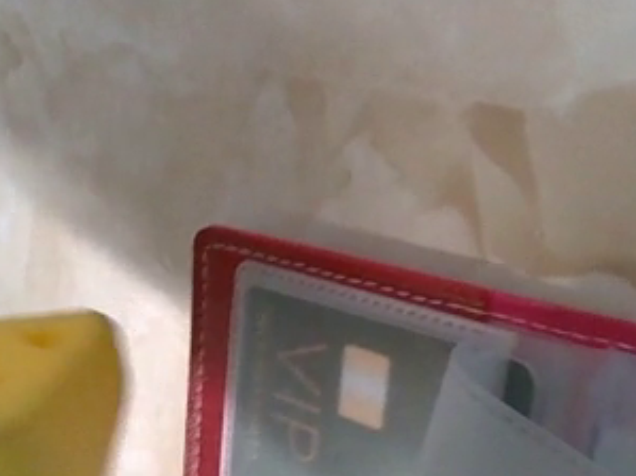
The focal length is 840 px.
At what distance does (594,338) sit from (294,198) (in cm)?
5.7

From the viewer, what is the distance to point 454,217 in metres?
0.118

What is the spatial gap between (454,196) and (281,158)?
0.035 meters

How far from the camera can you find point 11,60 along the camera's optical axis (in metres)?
0.201

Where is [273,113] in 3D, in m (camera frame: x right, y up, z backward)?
(-0.007, 0.020, -0.142)

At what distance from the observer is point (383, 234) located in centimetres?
12.7

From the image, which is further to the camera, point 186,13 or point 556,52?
point 186,13

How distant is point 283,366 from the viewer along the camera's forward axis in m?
0.140

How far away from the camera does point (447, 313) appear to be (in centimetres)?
11.7

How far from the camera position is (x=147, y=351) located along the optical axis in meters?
0.171

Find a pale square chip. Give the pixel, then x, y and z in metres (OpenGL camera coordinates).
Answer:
(364,387), at (0.007, -0.023, -0.128)

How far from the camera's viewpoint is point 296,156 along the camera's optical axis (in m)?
0.139

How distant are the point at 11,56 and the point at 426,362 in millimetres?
132

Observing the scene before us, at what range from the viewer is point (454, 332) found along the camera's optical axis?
0.380ft

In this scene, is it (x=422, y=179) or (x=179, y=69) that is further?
(x=179, y=69)

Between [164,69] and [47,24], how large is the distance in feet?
0.142

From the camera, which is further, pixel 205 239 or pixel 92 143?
pixel 92 143

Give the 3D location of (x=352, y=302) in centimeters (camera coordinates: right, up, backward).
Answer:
(0.5, -1.0, -13.0)
